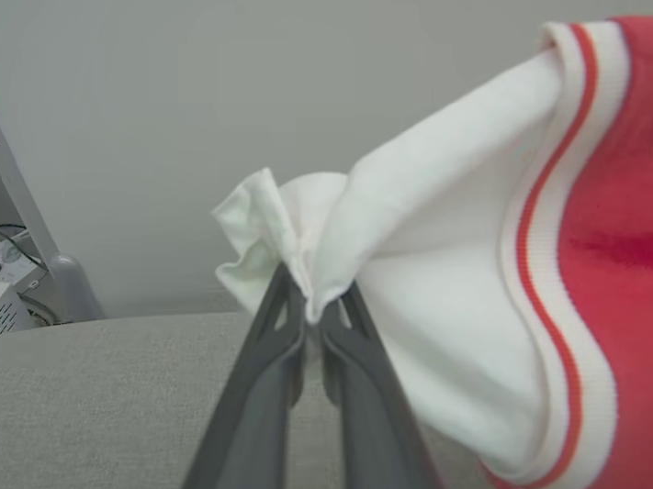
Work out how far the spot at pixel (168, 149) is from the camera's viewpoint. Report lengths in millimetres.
~500 millimetres

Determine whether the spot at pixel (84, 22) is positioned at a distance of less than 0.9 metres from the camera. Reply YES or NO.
YES

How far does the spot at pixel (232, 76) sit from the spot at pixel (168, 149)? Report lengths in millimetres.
~117 millimetres

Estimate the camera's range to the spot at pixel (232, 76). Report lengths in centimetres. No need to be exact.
~45 centimetres

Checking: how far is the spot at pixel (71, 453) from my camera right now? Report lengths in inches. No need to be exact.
~11 inches

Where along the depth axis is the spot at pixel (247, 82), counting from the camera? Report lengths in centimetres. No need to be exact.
~46 centimetres

